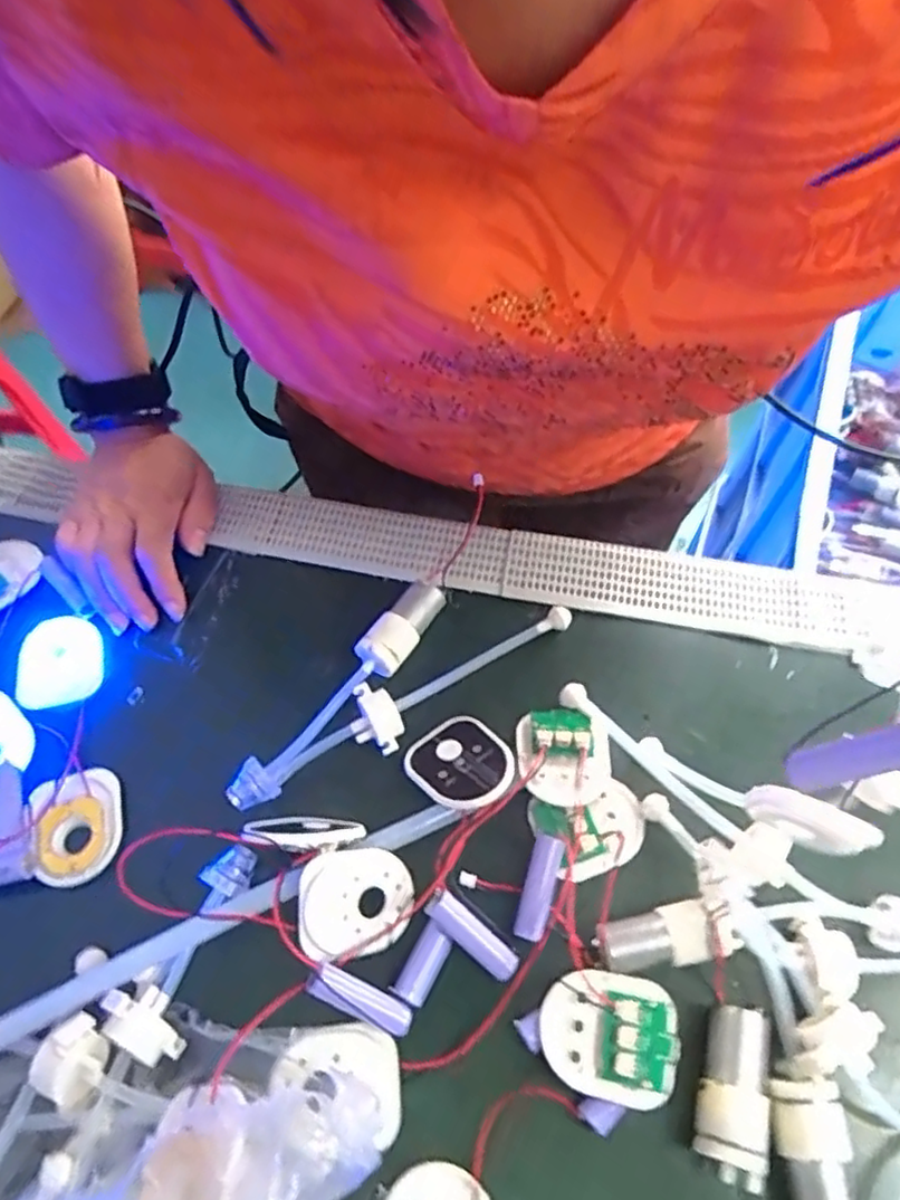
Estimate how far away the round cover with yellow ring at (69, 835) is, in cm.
38.9
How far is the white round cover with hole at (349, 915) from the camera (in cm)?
35.4
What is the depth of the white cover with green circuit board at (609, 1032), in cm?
32.4
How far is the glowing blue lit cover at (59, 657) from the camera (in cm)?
44.2
